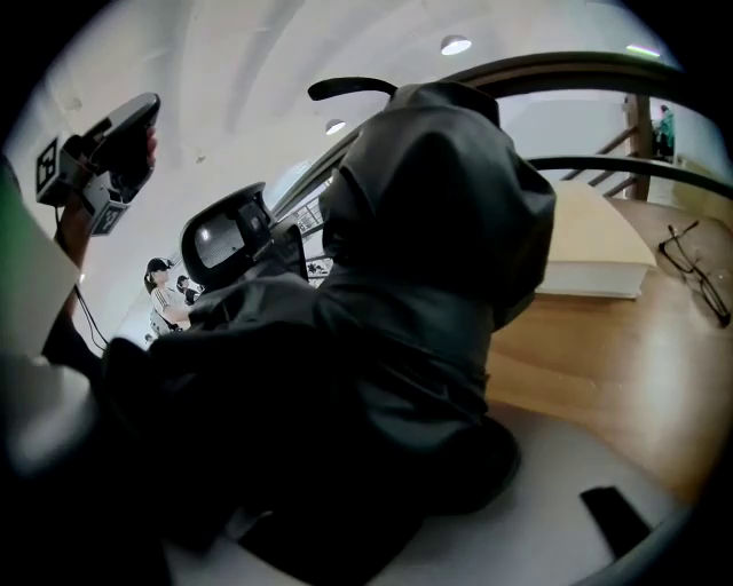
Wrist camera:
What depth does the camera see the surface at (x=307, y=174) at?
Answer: 61.3 cm.
